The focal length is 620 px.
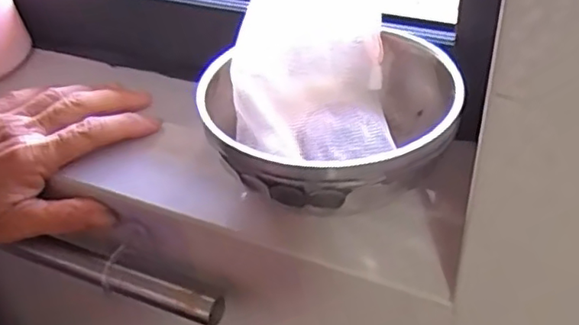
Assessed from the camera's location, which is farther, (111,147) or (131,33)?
(131,33)

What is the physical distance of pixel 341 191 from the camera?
279 millimetres

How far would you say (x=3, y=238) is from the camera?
0.361 meters

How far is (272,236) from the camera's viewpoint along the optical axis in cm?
32.4

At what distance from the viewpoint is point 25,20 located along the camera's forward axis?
483 mm

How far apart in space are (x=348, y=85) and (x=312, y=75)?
2.5 centimetres

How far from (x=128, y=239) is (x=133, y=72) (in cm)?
15.6

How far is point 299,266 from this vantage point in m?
0.319

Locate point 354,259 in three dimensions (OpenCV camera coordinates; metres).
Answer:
(0.033, 0.048, 0.308)

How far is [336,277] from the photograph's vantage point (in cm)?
31.1

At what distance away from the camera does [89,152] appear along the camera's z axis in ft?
1.286

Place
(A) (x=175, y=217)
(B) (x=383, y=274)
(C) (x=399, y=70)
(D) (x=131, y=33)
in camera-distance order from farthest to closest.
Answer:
(D) (x=131, y=33)
(C) (x=399, y=70)
(A) (x=175, y=217)
(B) (x=383, y=274)

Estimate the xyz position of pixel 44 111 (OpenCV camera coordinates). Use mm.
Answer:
(-153, -32, 386)

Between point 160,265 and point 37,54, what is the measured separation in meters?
0.229

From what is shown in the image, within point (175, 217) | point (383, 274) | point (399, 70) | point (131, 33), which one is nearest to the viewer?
point (383, 274)

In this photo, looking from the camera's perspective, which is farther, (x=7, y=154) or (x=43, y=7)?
(x=43, y=7)

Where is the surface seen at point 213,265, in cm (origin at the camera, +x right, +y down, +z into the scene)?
(-4.3, 5.9, 35.2)

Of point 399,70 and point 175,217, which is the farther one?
point 399,70

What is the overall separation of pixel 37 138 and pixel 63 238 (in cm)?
6.3

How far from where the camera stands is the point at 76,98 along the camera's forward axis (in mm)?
393

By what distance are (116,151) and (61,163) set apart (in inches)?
1.44

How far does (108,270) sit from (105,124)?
0.297ft

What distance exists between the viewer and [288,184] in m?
0.283
